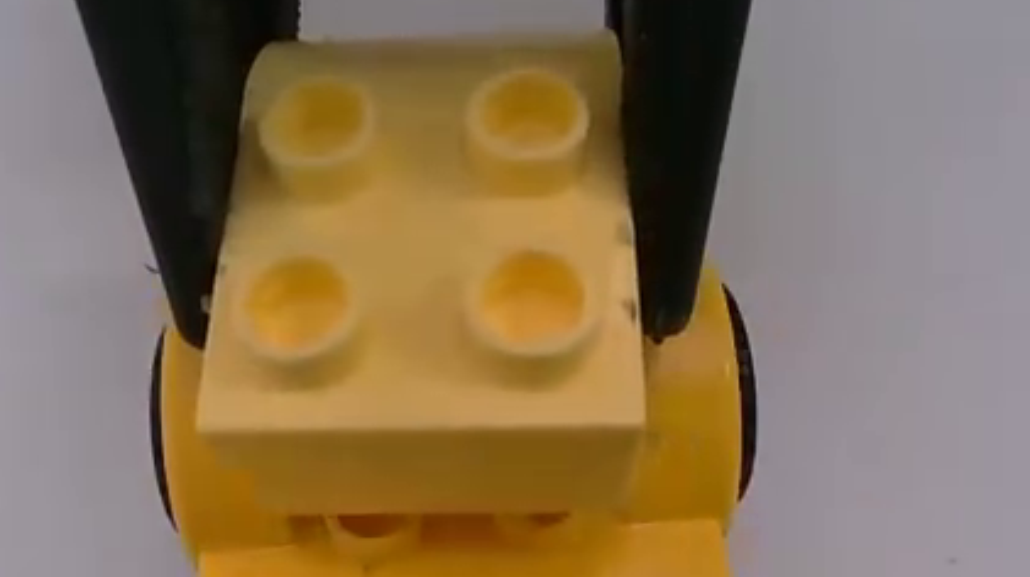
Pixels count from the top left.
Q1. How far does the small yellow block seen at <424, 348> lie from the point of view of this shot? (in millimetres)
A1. roughly 72 millimetres

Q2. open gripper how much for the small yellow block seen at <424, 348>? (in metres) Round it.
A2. roughly 0.03 metres

